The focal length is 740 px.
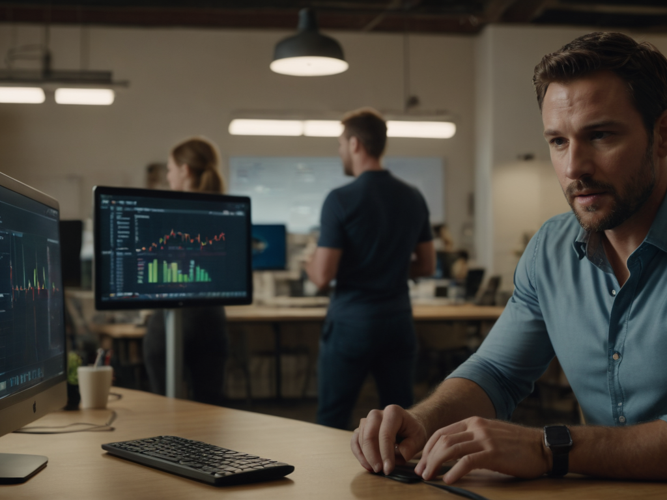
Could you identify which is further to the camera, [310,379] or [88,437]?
[310,379]

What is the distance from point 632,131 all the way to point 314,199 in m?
6.50

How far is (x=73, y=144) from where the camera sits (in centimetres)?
740

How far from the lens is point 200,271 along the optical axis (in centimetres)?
215

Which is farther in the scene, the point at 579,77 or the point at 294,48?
the point at 294,48

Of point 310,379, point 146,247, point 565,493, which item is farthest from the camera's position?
point 310,379

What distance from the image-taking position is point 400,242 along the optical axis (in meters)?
3.00

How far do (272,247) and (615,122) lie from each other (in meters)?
4.15

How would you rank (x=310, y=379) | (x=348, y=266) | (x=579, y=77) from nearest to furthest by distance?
(x=579, y=77)
(x=348, y=266)
(x=310, y=379)

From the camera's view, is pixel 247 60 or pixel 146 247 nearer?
pixel 146 247

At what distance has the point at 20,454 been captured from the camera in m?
1.31

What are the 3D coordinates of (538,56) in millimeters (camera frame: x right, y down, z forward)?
(1995, -1881, 7189)

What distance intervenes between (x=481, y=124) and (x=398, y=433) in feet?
22.1

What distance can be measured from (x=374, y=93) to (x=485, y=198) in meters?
1.63

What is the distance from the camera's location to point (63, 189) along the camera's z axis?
7.37m

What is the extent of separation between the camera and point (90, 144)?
7.42m

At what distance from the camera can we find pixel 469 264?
7.55 meters

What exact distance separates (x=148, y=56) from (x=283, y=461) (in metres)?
6.92

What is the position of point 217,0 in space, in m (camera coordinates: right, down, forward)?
(-1.01, -2.16, 6.40)

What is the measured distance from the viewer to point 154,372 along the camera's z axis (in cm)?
268

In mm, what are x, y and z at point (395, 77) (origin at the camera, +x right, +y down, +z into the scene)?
(654, -1830, 7851)

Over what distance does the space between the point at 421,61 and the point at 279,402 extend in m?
4.06

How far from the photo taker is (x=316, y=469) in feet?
3.98
